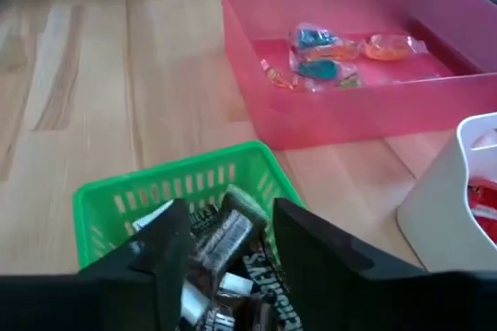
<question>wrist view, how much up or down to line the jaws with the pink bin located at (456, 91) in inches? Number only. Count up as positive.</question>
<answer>1.1</answer>
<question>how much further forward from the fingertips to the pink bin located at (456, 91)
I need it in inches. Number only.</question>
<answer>5.3</answer>
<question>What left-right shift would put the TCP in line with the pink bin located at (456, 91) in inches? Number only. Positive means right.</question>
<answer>7.0</answer>
